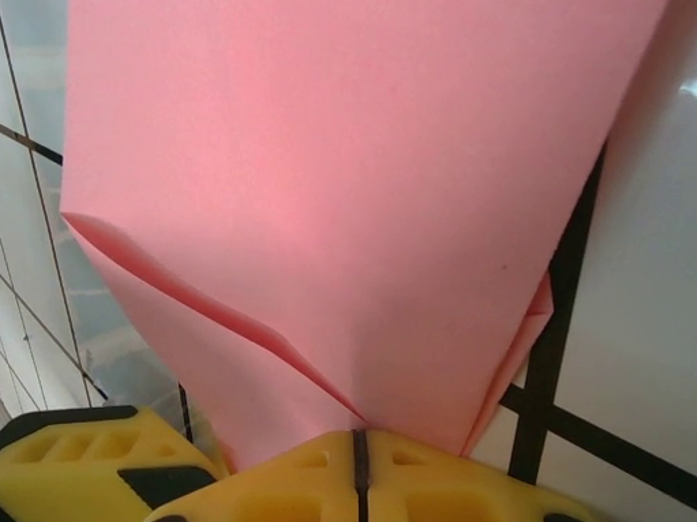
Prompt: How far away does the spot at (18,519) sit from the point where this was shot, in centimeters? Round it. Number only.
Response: 13

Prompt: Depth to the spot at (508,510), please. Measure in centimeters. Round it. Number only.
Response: 6

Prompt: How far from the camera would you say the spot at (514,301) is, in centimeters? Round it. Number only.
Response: 6

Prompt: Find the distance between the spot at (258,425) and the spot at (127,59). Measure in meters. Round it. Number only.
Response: 0.08

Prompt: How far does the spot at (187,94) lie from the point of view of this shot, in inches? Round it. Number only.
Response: 4

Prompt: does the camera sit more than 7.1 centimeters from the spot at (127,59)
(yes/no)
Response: Yes

